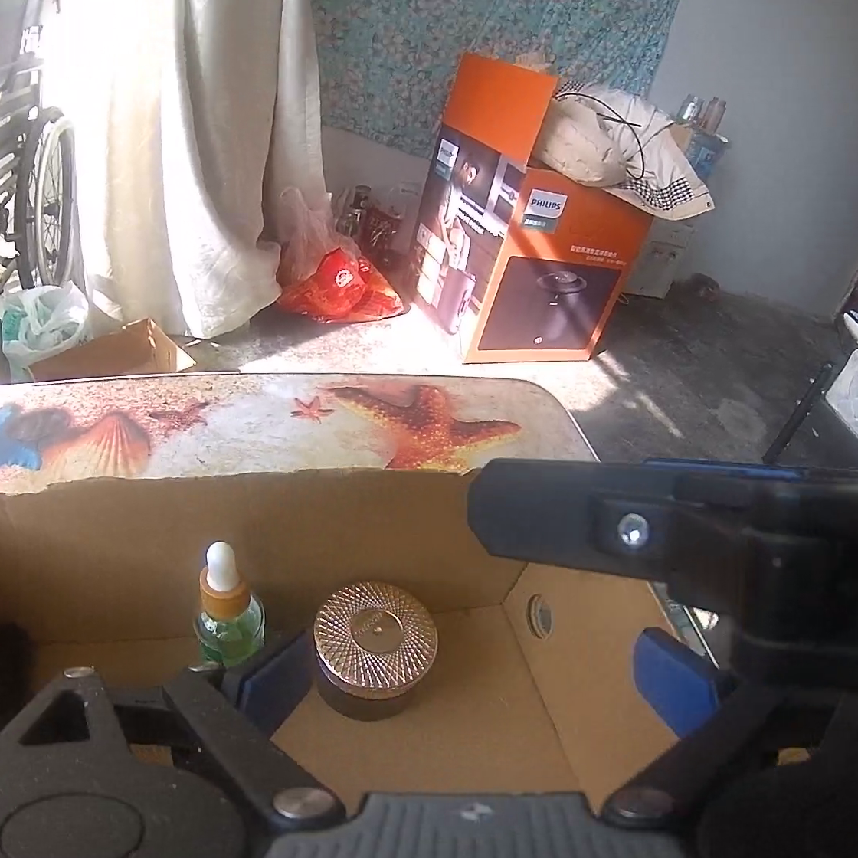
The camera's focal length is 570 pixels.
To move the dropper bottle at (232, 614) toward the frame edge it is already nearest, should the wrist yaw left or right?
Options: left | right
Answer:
right
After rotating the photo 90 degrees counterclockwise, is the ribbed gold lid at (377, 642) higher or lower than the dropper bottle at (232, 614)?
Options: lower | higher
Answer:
higher
